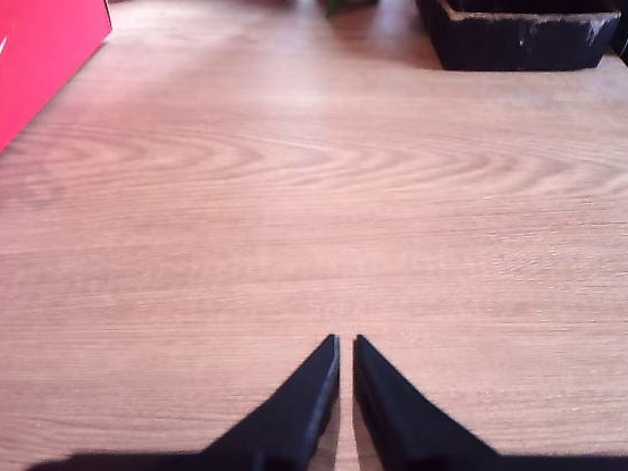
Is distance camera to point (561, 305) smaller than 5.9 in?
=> no
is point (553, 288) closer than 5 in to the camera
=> no
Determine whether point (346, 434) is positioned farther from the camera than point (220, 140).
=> no
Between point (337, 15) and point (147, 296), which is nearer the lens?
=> point (147, 296)
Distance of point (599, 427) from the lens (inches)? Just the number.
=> 7.3
